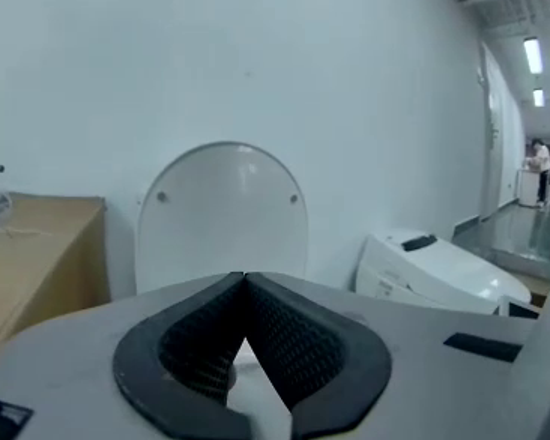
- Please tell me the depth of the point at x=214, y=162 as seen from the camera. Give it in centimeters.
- 37.9 centimeters.
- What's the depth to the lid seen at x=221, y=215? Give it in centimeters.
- 41.0 centimeters.
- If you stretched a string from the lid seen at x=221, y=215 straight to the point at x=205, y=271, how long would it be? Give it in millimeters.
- 109 millimeters.
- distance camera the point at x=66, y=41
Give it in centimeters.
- 27.9 centimeters.
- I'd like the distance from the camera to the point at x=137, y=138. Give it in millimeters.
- 453 millimeters.
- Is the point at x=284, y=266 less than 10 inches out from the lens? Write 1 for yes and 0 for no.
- 0
